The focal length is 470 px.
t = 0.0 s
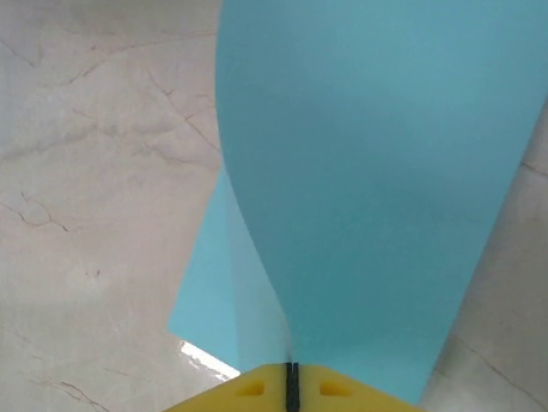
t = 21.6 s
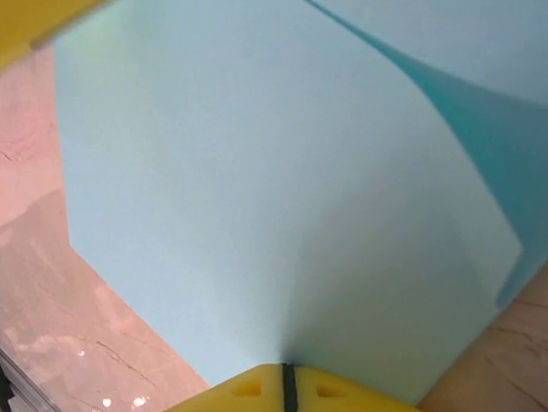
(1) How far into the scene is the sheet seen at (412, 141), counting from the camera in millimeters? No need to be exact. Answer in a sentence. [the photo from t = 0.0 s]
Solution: The sheet seen at (412, 141) is at a depth of 147 millimetres.
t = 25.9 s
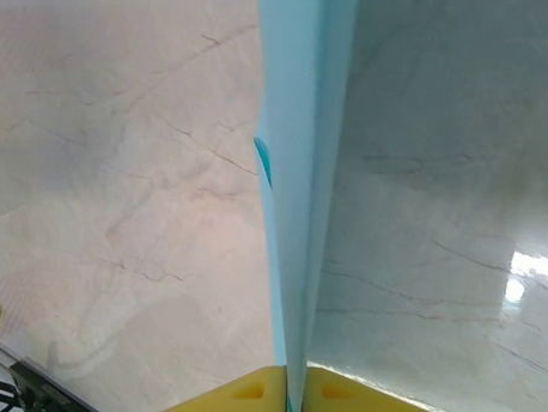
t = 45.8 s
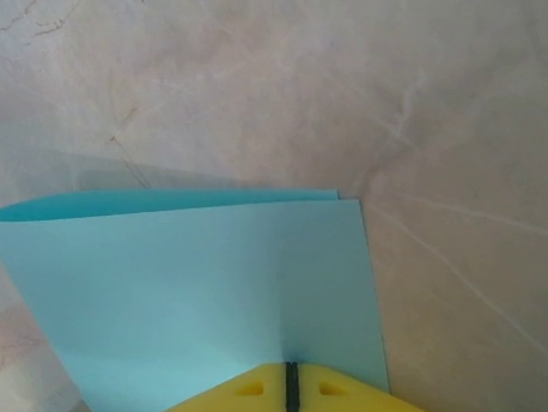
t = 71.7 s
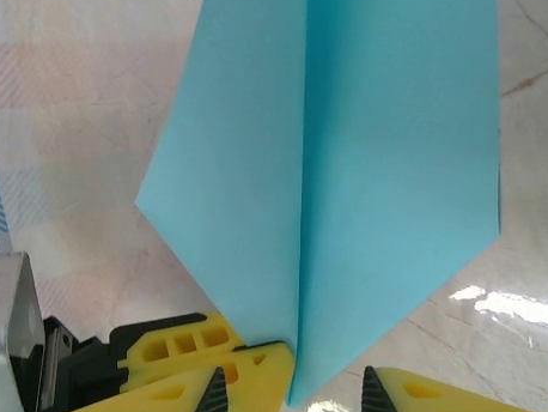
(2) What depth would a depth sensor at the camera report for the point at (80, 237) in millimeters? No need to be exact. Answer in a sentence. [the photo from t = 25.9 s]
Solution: The point at (80, 237) appears at a camera distance of 282 millimetres.
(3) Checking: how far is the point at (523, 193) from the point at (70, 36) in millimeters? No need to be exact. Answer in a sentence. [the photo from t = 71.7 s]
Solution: Taking depth into account, the point at (523, 193) and the point at (70, 36) are 307 millimetres apart.
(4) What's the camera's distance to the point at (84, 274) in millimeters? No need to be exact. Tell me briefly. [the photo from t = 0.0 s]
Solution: The depth of the point at (84, 274) is 204 millimetres.
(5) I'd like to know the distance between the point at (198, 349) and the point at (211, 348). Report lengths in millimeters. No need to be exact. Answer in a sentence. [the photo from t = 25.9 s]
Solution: The distance from the point at (198, 349) to the point at (211, 348) is 14 millimetres.
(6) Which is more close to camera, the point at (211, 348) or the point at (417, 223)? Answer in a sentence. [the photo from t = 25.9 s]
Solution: Of the two, the point at (211, 348) and the point at (417, 223), the one nearest the camera is the point at (417, 223).
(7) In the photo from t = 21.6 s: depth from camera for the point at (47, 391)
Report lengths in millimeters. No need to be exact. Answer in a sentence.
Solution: From where the picture was taken, the point at (47, 391) is about 247 millimetres away.
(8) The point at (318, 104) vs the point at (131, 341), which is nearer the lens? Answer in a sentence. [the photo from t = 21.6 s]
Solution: Between the point at (318, 104) and the point at (131, 341), the one closer to the camera is the point at (318, 104).
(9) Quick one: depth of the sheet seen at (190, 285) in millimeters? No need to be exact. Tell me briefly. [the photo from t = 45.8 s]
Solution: The depth of the sheet seen at (190, 285) is 95 millimetres.
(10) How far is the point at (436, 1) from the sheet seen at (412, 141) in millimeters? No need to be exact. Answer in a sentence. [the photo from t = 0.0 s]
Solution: Taking depth into account, the point at (436, 1) and the sheet seen at (412, 141) are 45 millimetres apart.
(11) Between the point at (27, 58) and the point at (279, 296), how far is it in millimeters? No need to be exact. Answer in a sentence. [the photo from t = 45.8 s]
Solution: The distance from the point at (279, 296) to the point at (27, 58) is 75 millimetres.
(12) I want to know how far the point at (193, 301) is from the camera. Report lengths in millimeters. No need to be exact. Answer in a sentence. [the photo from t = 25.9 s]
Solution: Seen from the camera, the point at (193, 301) lies at a depth of 225 millimetres.
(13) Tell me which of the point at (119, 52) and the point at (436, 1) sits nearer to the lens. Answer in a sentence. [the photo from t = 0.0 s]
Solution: Between the point at (119, 52) and the point at (436, 1), the one that comes first in depth is the point at (436, 1).
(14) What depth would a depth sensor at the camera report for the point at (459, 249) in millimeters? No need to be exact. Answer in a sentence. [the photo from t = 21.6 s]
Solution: Looking through the camera, the point at (459, 249) is about 57 millimetres away.
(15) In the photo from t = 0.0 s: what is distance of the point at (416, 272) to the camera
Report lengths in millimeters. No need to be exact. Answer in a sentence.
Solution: The image puts the point at (416, 272) at a depth of 142 millimetres.
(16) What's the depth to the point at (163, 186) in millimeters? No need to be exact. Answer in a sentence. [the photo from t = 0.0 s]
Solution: Looking through the camera, the point at (163, 186) is about 190 millimetres away.
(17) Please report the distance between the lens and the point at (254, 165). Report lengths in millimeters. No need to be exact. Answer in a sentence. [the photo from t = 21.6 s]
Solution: The point at (254, 165) lies at roughly 75 millimetres from the camera.
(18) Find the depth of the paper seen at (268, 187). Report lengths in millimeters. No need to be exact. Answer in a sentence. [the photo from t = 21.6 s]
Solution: The z-distance from the camera to the paper seen at (268, 187) is 75 millimetres.
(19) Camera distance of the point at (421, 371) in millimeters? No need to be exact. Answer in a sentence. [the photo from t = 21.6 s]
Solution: Judging by eye, the point at (421, 371) is 70 millimetres from the camera.
